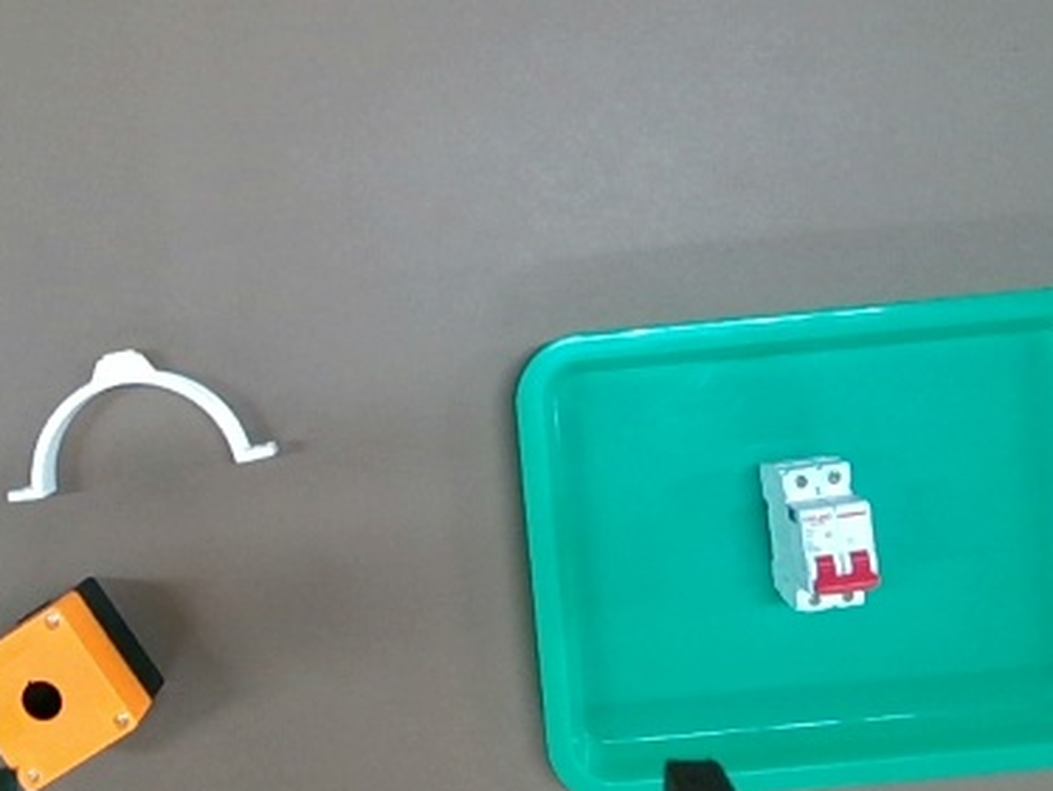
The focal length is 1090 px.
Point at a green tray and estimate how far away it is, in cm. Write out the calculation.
Pixel: (981, 418)
Edge pixels: (821, 312), (863, 780)
Span in pixels = sqrt((863 - 821)^2 + (780 - 312)^2) = 470 px
Physical span: about 26.2 cm
Distance from the camera = focal length * physical span / span in pixels = 1090 * 26.2 / 470 = 60.8 cm
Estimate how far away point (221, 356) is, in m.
0.614
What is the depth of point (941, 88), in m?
0.589
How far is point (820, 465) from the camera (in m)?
0.574
